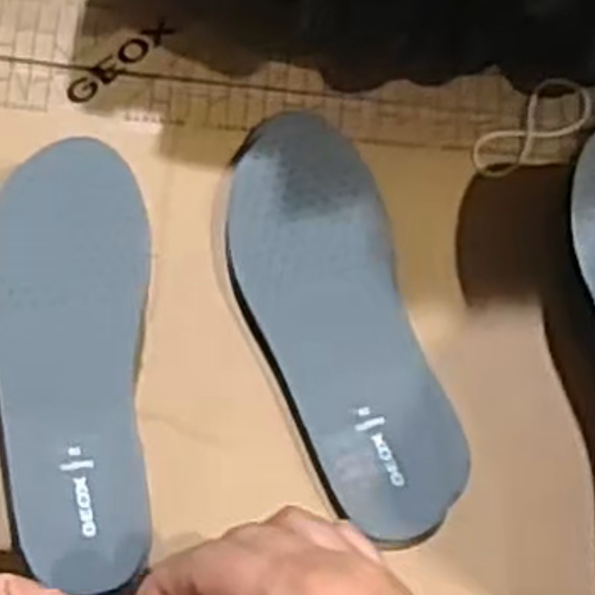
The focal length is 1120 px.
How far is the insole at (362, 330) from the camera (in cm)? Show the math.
Edges: (266, 119), (414, 544)
Actual span ≈ 20.0 cm
Apparent span = √((414 − 266)² + (544 − 119)²) = 450 px
Distance = focal length × actual span ÷ apparent span = 1120 × 20.0 ÷ 450 = 49.8 cm
